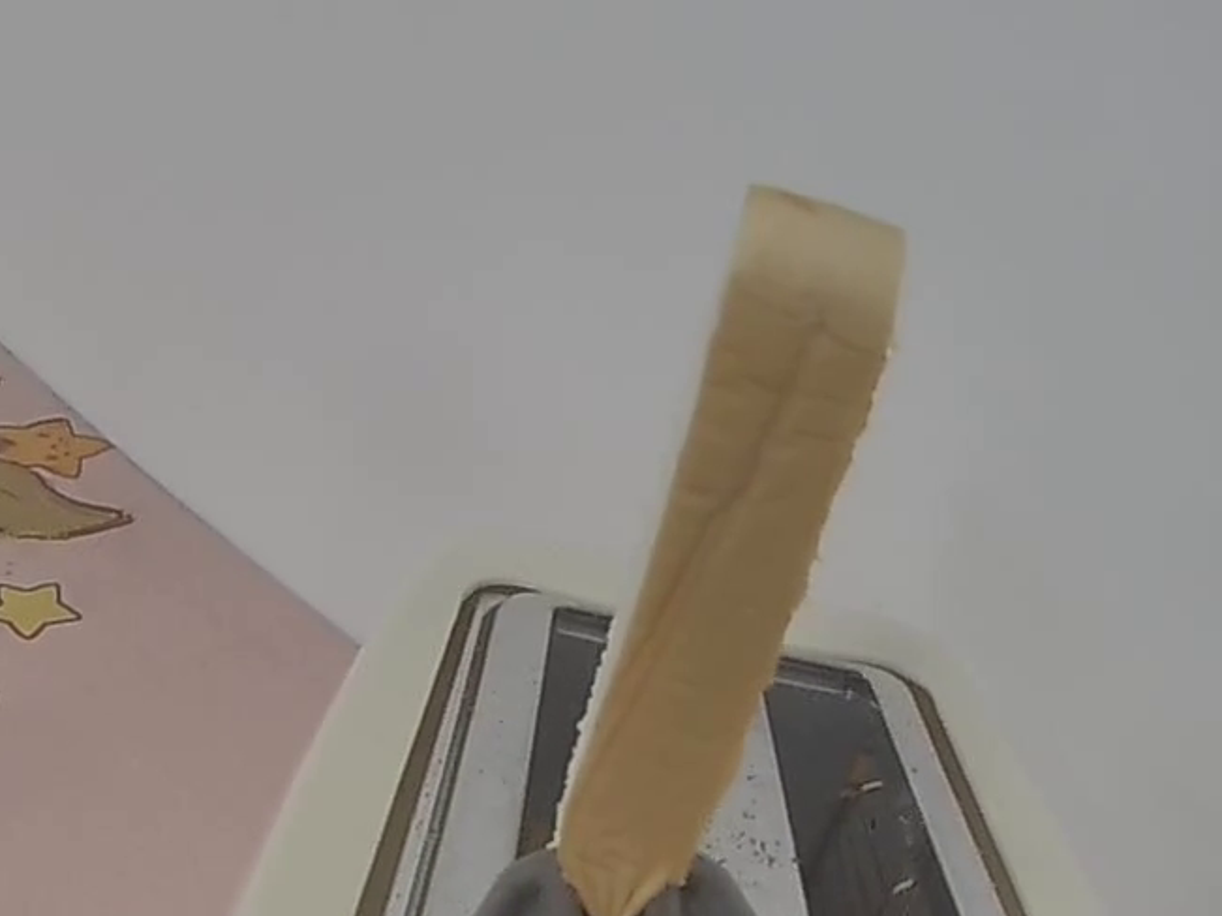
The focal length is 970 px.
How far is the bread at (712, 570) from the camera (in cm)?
6.8
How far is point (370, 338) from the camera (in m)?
0.41
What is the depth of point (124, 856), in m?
0.27
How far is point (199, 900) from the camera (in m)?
0.27
